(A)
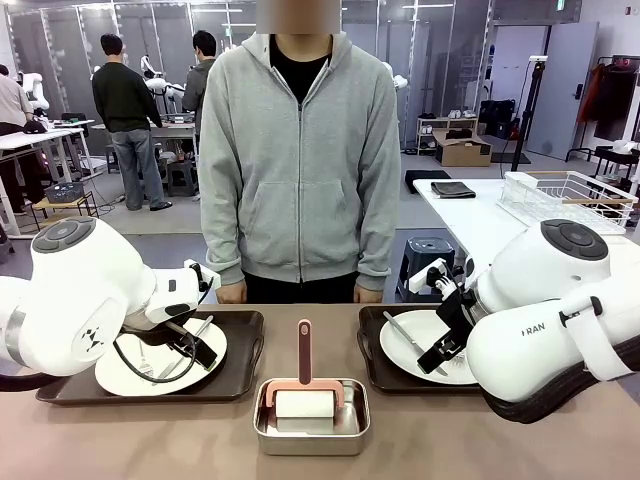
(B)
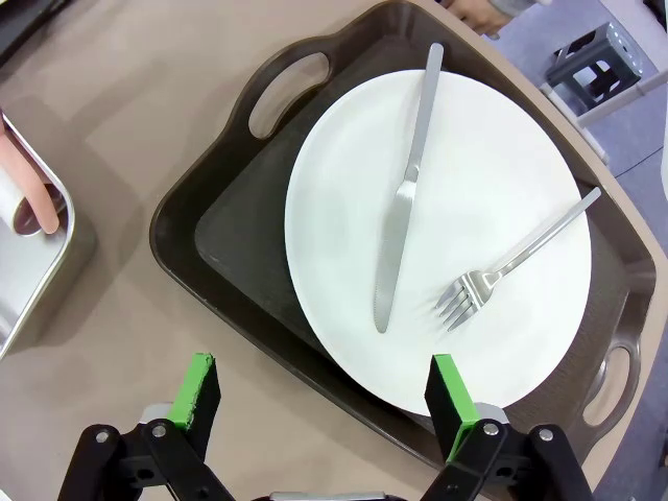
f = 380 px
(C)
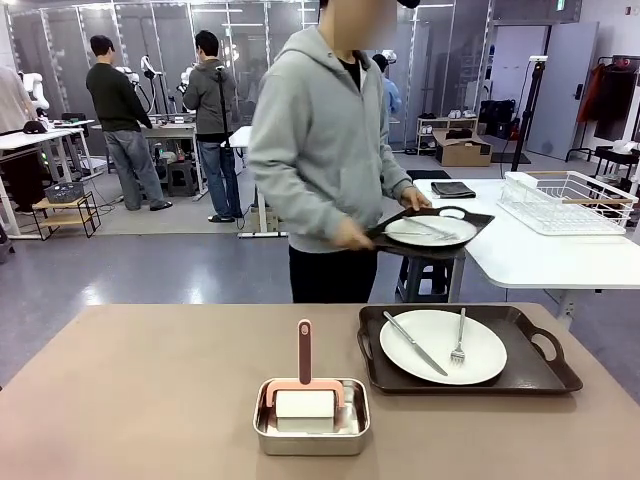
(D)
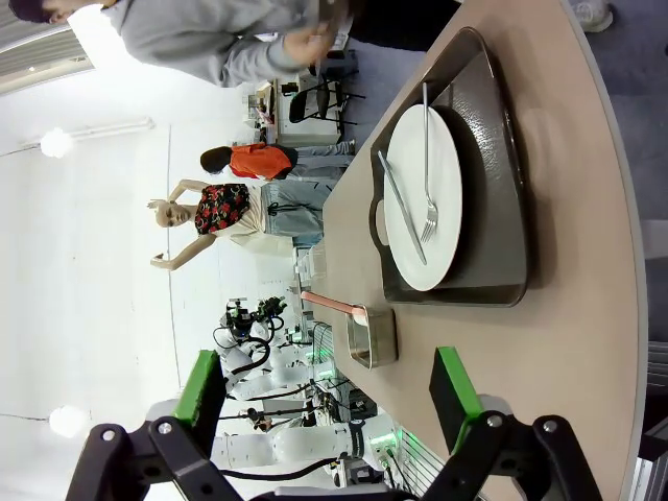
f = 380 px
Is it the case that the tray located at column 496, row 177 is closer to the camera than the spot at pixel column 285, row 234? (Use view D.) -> Yes
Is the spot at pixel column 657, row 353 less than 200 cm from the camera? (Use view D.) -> Yes
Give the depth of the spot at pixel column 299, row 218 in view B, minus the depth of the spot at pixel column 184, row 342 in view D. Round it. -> -382 cm
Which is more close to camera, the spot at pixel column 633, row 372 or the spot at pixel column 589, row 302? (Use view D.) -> The spot at pixel column 633, row 372
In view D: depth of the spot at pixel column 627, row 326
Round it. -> 21 cm
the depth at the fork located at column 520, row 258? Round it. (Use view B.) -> 26 cm
